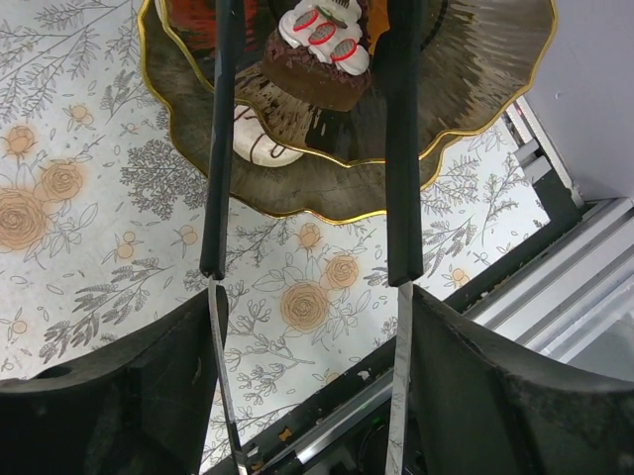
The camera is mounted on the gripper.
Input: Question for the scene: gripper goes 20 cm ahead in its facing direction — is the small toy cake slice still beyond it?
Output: No.
